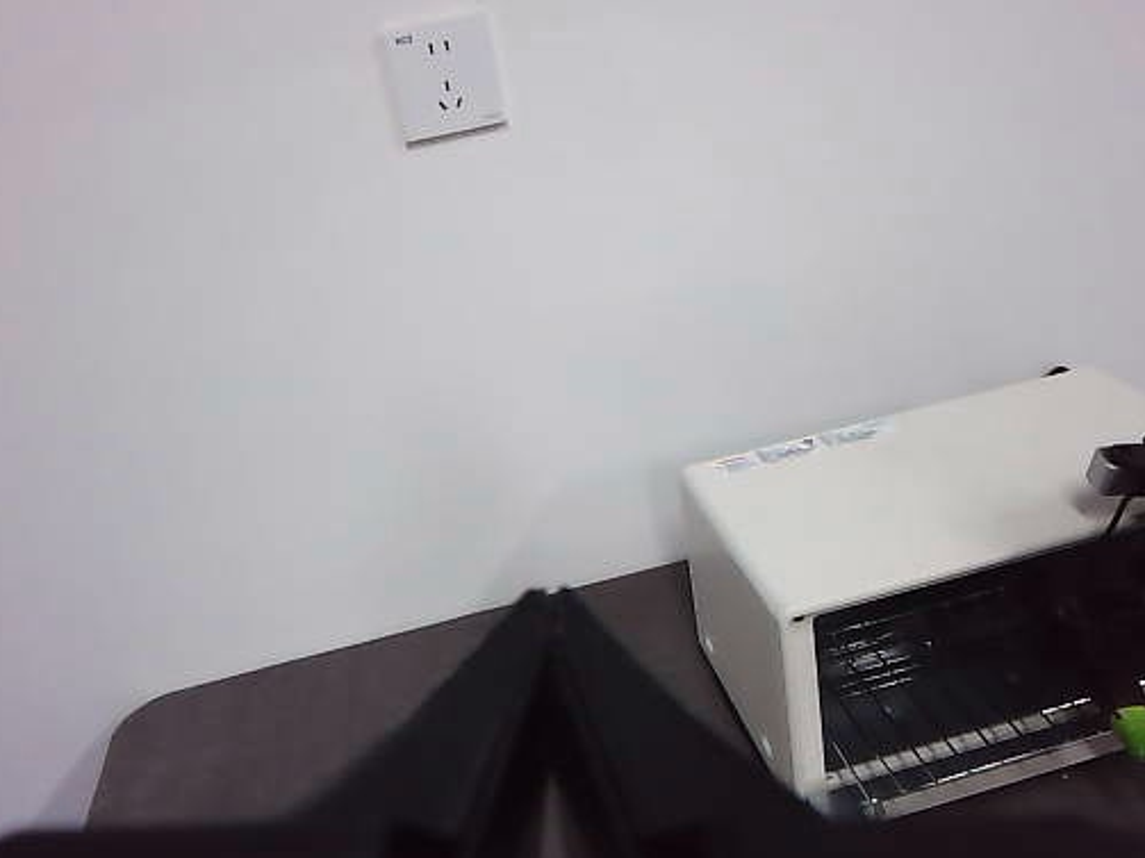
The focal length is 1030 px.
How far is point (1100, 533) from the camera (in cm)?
65.2
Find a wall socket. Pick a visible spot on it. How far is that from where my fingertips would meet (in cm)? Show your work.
Where the fingertips would meet: at (555, 664), depth ≈ 12.3 cm
Wall socket: at (442, 62), depth ≈ 82.6 cm
Forward = object depth − fingertip depth = 82.6 − 12.3 = 70.3 cm
Right of the fingertips ≈ -8.5 cm
Down from the fingertips ≈ -31.2 cm
Total distance = √(forward² + right² + down²) = √(70.3² + (-8.5)² + (-31.2)²) = 77.4 cm
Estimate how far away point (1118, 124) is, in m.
0.967
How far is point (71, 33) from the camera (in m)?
0.770
